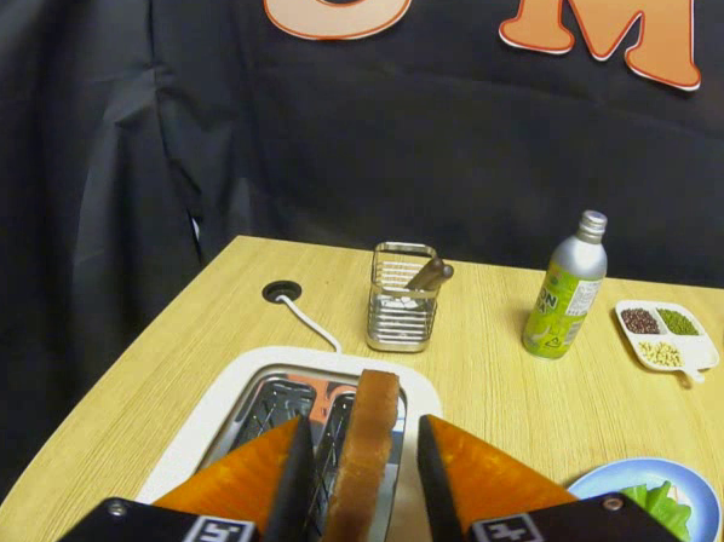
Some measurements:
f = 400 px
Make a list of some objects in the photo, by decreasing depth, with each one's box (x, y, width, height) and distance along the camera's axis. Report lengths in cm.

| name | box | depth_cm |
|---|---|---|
| metal wire basket | [367, 242, 71, 110] | 42.0 |
| green bottle | [523, 211, 85, 148] | 36.7 |

